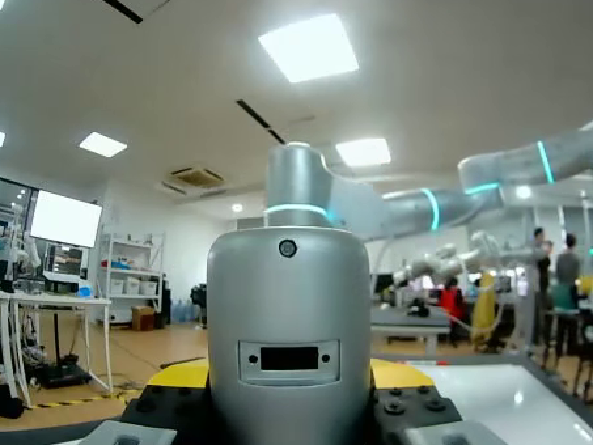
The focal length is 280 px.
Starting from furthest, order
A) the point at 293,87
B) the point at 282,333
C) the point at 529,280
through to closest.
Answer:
the point at 293,87
the point at 529,280
the point at 282,333

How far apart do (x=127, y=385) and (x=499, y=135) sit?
180.55 inches

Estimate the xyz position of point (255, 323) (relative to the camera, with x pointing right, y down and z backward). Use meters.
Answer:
(-0.011, 0.027, -0.070)

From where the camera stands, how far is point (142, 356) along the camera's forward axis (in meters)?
2.50

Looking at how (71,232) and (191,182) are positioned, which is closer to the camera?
(71,232)

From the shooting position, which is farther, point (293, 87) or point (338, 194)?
point (293, 87)

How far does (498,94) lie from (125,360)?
461.0 centimetres

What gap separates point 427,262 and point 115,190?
4.92m

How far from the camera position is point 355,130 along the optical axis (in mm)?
2989

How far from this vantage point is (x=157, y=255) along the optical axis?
15.665 ft

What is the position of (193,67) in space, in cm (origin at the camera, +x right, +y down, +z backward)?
(-88.4, -136.1, -201.6)

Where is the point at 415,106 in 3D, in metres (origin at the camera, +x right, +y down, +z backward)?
(1.182, -1.178, -2.428)

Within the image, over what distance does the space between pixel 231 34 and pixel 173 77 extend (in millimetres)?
743

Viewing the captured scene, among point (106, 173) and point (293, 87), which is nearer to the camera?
point (293, 87)

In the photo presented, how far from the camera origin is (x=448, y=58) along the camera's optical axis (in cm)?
172.1

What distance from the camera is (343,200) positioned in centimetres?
47.4

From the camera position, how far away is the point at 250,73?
2160mm

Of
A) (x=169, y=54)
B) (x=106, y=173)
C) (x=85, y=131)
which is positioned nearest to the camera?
(x=169, y=54)

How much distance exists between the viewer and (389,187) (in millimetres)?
4220

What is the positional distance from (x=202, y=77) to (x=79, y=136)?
6.972 feet

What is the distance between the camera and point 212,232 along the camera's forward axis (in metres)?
5.83

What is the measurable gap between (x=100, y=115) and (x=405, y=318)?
11.937ft

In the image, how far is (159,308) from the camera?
439.7 centimetres
